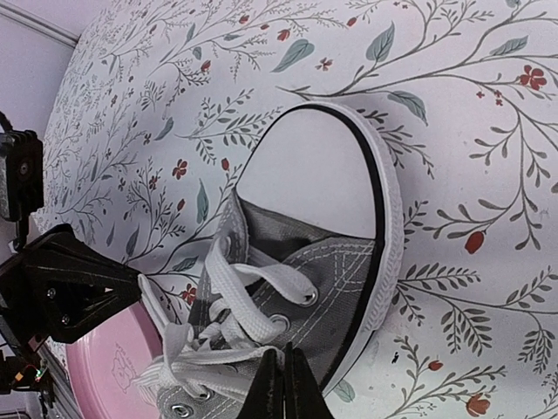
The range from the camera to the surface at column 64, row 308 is 15.0 centimetres.
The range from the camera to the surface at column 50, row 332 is 14.9 centimetres.
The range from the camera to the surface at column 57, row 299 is 14.6 centimetres.
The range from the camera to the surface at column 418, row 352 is 11.8 centimetres.
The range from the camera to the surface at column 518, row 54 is 11.0 centimetres.
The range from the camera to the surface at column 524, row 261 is 10.1 centimetres.
